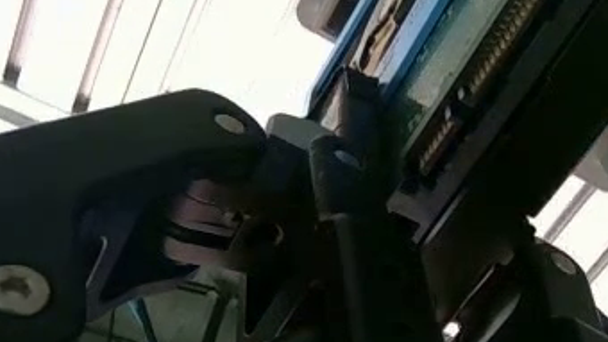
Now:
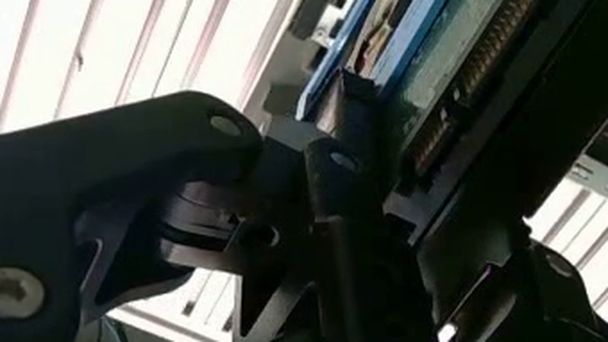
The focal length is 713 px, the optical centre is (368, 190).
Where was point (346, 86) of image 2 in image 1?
moved
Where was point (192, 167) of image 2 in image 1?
on the gripper
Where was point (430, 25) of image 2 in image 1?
moved
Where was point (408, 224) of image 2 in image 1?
moved
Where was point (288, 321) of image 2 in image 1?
on the gripper
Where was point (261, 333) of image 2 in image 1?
on the gripper
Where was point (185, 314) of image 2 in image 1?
hidden
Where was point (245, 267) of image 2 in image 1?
on the gripper
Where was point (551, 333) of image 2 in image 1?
on the gripper
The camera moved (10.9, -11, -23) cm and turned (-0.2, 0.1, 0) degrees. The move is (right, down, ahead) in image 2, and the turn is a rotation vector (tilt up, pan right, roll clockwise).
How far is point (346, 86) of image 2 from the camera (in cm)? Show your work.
Match in image 1: it moved, so can't triangulate
Depth by eye ~ 16.3 cm
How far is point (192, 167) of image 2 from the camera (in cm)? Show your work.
Match in image 1: it moves with the camera, so can't triangulate
Depth by eye ~ 10.1 cm
